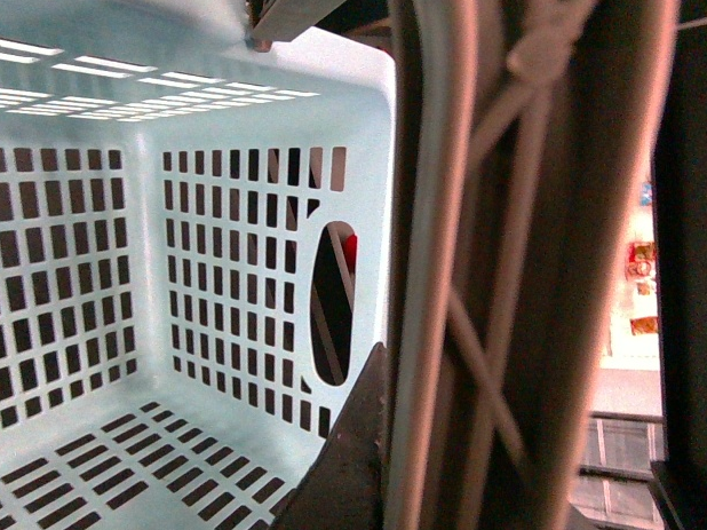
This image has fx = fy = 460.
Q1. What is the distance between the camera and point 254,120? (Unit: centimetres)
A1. ~27.3 cm

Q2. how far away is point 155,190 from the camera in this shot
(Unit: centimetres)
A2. ~34.0 cm

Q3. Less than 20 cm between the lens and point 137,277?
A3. no

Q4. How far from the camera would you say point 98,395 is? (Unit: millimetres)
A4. ~342 mm

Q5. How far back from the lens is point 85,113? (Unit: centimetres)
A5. ~27.2 cm

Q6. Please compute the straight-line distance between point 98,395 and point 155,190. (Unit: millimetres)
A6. ~161 mm

